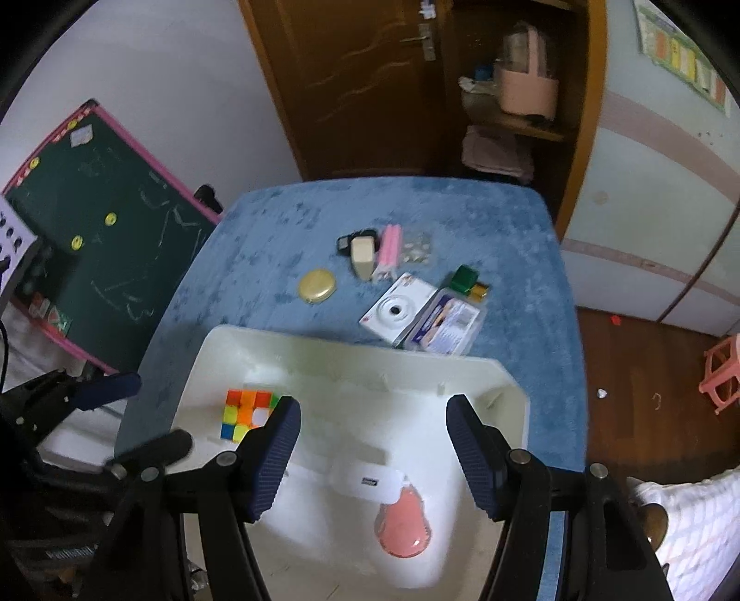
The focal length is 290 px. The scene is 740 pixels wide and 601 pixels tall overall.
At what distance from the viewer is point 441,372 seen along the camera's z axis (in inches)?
9.25

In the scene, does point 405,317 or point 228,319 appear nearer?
point 405,317

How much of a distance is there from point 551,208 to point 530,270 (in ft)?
1.868

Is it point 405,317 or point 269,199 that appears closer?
point 405,317

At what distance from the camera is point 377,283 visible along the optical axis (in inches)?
14.24

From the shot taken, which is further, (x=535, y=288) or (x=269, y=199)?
(x=269, y=199)

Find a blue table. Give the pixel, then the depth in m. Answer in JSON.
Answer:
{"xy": [278, 231], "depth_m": 0.466}

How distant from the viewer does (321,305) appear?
0.364 meters

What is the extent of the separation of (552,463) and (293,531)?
26.8 cm

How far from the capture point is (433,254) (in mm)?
378

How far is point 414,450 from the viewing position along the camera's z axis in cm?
25.7

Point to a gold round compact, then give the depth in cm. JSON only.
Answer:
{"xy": [317, 285], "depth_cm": 36.5}

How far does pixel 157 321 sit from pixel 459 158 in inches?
52.94

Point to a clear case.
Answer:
(444, 324)

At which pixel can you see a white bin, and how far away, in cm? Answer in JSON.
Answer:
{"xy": [509, 393], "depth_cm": 21.7}

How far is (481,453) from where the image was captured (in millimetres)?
76

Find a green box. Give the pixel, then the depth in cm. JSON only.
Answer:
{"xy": [464, 279], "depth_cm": 30.9}

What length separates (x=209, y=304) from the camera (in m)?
0.407

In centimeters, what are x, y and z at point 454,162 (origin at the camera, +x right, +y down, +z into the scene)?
(38.2, -78.9, 116.4)

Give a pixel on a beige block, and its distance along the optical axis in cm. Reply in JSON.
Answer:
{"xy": [362, 254], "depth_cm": 33.1}

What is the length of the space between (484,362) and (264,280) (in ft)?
1.102

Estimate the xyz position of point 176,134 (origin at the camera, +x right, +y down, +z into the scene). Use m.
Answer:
(-0.679, -0.662, 0.633)

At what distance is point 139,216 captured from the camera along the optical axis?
0.466 metres
